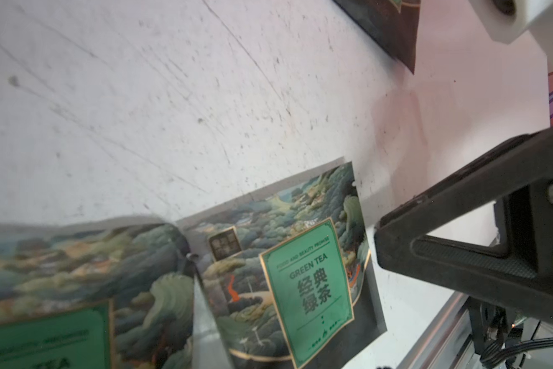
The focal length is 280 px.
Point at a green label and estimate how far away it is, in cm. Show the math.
Pixel: (304, 267)
Edges: (295, 236), (327, 341)
Span in pixels = √((327 − 295)² + (341 − 236)²) = 110 px
Physical span ≈ 4.9 cm
Distance from the camera = focal length × physical span / span in pixels = 280 × 4.9 / 110 = 12.5 cm
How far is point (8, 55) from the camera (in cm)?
6.3
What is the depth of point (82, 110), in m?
0.07
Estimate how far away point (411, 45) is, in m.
0.16
